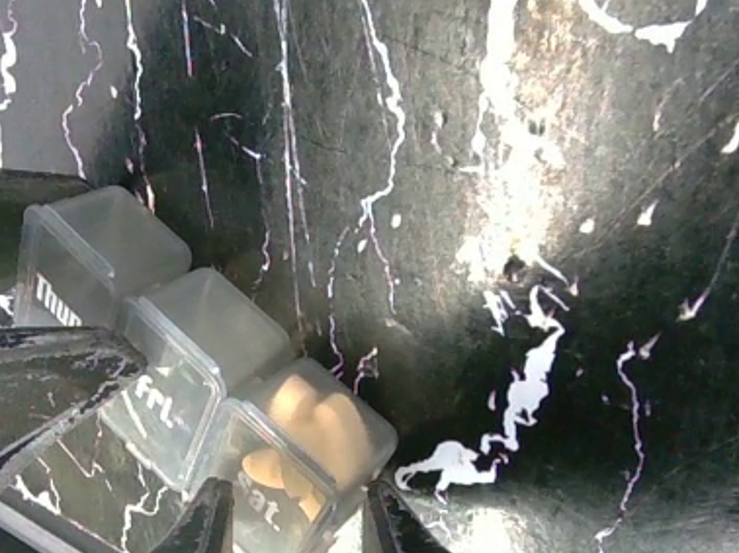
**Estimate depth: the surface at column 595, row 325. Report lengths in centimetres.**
around 11.7 cm

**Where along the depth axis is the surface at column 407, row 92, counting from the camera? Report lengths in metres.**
around 0.121 m

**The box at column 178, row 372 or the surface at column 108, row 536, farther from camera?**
the surface at column 108, row 536

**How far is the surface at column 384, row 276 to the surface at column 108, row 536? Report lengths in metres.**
around 0.146 m

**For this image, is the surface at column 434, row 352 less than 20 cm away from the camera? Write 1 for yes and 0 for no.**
1

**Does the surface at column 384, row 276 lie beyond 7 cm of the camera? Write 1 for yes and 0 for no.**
1

